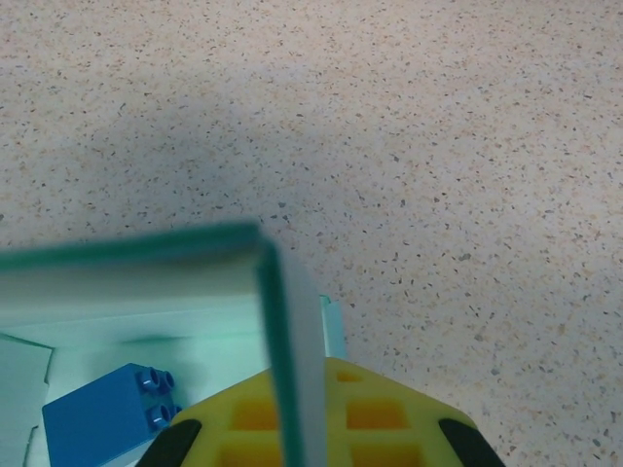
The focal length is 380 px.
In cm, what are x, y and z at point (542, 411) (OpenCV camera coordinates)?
(10.9, 8.3, 18.0)

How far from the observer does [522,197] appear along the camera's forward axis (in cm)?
22.8

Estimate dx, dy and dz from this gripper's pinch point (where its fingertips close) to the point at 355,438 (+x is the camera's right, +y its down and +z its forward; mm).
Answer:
(5, -3, -34)

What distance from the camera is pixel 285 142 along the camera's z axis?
248mm

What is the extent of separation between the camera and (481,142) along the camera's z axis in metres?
0.246

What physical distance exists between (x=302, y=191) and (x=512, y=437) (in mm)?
167

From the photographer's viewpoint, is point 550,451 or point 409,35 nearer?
point 550,451

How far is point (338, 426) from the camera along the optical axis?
0.062 meters

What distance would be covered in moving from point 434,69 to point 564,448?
0.241 m

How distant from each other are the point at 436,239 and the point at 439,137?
0.074 metres

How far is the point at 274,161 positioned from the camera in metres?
0.242

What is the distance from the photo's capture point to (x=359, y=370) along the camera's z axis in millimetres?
84

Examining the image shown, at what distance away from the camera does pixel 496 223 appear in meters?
0.221

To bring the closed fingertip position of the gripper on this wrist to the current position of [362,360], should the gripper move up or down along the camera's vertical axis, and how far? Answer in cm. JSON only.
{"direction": "down", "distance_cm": 2.7}

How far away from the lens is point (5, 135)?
0.255m

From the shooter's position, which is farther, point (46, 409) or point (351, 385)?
point (46, 409)

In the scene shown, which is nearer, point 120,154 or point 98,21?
point 120,154

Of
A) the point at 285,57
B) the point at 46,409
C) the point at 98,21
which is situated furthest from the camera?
the point at 98,21

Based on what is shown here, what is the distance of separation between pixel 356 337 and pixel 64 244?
0.575ft

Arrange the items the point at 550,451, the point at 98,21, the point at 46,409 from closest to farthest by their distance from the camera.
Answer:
the point at 46,409, the point at 550,451, the point at 98,21

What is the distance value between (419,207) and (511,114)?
0.331 ft

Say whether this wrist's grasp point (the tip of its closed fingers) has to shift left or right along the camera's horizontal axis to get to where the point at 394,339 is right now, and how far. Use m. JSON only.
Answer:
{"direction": "right", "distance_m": 0.040}

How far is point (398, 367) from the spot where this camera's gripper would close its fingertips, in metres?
0.109

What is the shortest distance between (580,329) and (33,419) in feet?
0.890

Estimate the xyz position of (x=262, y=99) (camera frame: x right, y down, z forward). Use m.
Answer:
(-0.035, -0.096, 0.264)

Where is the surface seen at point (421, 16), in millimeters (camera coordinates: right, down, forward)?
(86, -175, 298)

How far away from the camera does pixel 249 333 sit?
0.618 feet
